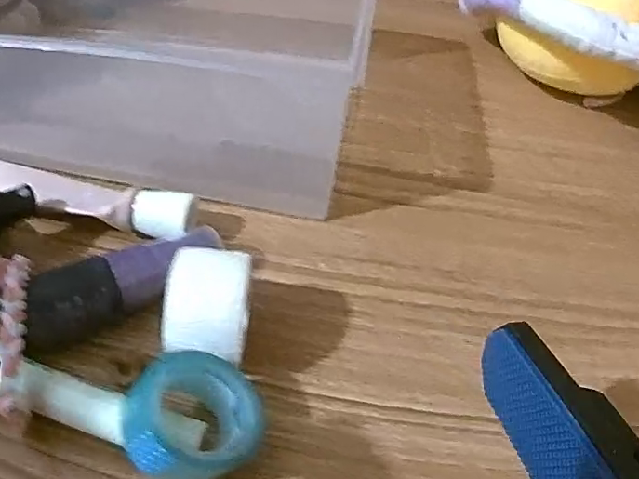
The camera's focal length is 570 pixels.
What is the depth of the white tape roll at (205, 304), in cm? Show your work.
Physical span ≈ 2.7 cm
Opposite edges: (162, 300), (248, 310)
Apparent span = √((248 - 162)² + (310 - 300)²) = 87 px
Depth = focal length × physical span / apparent span = 570 × 2.7 / 87 = 17.7 cm
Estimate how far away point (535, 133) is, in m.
0.301
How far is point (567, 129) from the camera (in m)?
0.303
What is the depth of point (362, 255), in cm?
23.3
